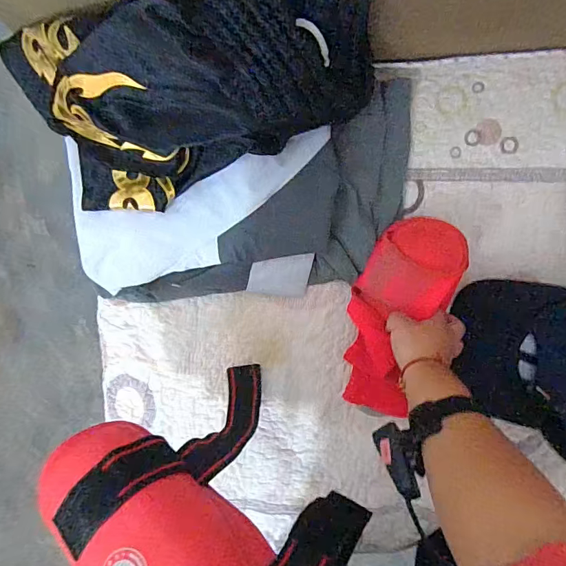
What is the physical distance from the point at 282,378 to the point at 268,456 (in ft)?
0.40

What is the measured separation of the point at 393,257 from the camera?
1.748ft

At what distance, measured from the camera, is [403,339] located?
0.47m

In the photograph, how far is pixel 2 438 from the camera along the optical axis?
131.5 cm

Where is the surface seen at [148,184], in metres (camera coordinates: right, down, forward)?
(-0.167, -0.123, 0.545)

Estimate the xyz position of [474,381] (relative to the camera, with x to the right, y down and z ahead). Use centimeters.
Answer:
(25.2, 12.9, 54.0)

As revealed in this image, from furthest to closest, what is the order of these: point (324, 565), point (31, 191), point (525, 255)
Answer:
point (31, 191) > point (525, 255) > point (324, 565)

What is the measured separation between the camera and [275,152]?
1.741 feet

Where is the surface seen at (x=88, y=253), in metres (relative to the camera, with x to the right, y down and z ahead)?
(-0.255, -0.040, 0.579)

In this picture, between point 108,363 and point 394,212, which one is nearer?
point 394,212

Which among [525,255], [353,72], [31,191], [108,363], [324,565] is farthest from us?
[31,191]

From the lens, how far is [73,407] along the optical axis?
4.046ft

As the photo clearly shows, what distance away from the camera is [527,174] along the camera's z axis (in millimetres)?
540

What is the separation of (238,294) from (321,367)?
0.16 metres

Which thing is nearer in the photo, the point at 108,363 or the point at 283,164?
the point at 283,164

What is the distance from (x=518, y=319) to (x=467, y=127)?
0.26 metres

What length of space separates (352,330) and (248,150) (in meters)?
0.28

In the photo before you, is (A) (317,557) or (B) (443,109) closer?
(A) (317,557)

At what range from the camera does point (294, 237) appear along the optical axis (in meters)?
0.57

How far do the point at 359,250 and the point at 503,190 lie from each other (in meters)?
0.21

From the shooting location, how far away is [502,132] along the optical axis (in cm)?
54.7

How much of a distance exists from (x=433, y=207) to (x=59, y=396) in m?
1.14

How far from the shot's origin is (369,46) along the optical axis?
0.48 m
